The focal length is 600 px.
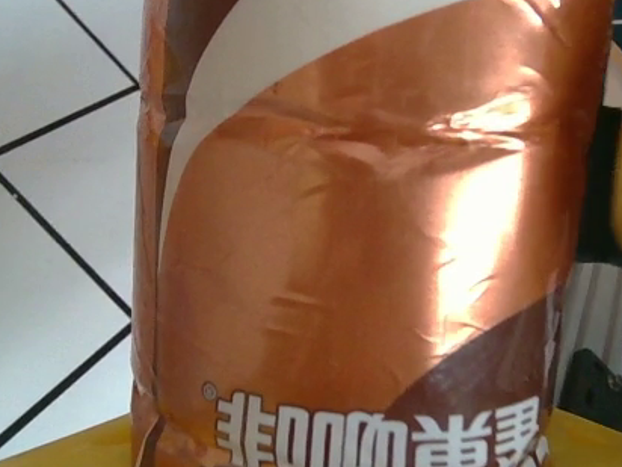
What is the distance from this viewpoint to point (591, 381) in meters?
0.428

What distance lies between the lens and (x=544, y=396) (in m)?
0.063

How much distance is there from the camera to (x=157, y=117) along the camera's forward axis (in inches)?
2.48

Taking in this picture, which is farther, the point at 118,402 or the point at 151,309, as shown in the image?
the point at 118,402

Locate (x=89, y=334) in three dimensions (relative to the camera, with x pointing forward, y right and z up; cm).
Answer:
(25.9, -9.4, -4.3)

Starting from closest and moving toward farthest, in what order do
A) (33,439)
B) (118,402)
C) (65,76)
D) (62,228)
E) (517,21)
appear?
(517,21) → (33,439) → (118,402) → (62,228) → (65,76)

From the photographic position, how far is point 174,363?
0.205 feet

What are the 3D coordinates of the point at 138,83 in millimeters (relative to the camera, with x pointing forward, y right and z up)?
(340, -98, 85)

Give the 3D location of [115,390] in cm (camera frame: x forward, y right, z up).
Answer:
(25.4, -8.2, -6.6)

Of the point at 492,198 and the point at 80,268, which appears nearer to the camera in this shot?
the point at 492,198

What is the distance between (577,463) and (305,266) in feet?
0.146

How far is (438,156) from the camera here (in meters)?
0.055

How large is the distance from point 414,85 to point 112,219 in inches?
10.21

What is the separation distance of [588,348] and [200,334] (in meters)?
0.454

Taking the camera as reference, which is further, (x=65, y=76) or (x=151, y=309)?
(x=65, y=76)

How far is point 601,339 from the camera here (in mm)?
478

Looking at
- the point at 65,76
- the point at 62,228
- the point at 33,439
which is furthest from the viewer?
the point at 65,76

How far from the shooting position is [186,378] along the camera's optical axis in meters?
0.062

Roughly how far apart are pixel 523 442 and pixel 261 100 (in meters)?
0.044

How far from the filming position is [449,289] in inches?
2.20

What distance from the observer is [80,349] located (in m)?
0.254

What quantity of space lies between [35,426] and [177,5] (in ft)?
0.712

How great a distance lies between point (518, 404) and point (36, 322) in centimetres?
23.3
